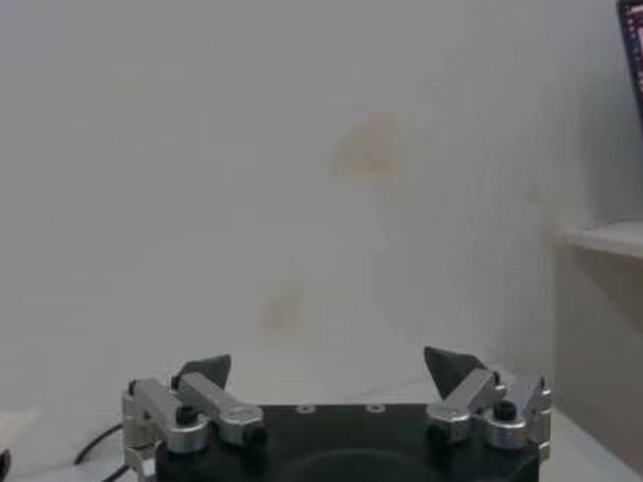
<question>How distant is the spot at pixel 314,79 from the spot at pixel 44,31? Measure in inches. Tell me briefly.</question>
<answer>That's roughly 13.4 inches.</answer>
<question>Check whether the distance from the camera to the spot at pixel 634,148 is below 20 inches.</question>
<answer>No.</answer>
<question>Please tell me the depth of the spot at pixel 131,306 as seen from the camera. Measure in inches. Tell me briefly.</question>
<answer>Maybe 24.8 inches.</answer>
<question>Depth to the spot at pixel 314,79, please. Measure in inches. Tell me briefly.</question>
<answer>Maybe 24.3 inches.</answer>
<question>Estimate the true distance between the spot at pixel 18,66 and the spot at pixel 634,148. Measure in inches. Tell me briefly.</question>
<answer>Just about 32.1 inches.</answer>
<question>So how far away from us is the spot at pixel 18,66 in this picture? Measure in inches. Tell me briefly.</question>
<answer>It's 23.2 inches away.</answer>
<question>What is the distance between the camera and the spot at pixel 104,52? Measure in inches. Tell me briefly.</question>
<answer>I'd say 23.4 inches.</answer>
